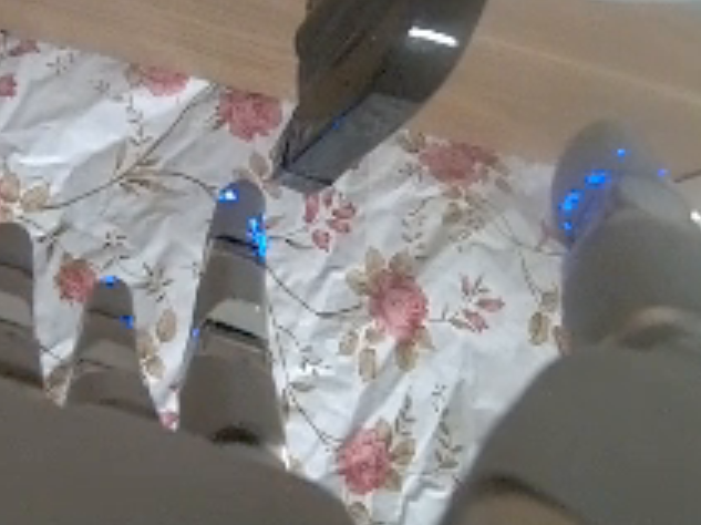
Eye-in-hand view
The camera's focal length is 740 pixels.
Can you tell how far the spot at pixel (x=171, y=171) is from the camera? 61.5 cm
Looking at this photo, what's the depth of the spot at pixel (x=51, y=1)? 52.3 cm
Which is further into the scene, the spot at pixel (x=91, y=147) or the spot at pixel (x=377, y=177)? the spot at pixel (x=377, y=177)
How far from the camera would you say the spot at pixel (x=300, y=11) is? 54.2 cm
What's the camera depth reading for the spot at pixel (x=224, y=117)? 64.8 cm
Any idea how far the spot at pixel (x=300, y=11) is from the spot at pixel (x=224, y=117)? 14.1 cm
Estimate how far from the lens the spot at pixel (x=470, y=420) is. 66.8 cm
